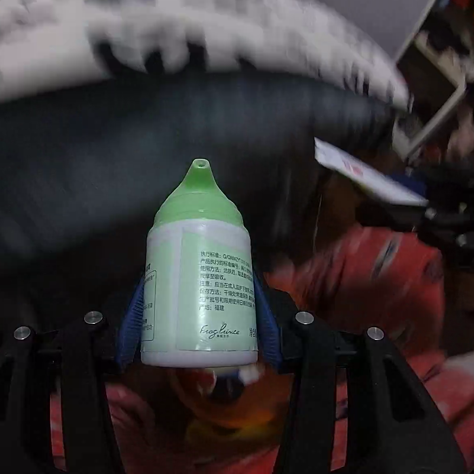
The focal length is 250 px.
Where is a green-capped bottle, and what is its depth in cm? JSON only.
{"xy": [198, 292], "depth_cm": 8.8}
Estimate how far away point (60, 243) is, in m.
0.114
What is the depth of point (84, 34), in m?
0.153
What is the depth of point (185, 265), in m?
0.094
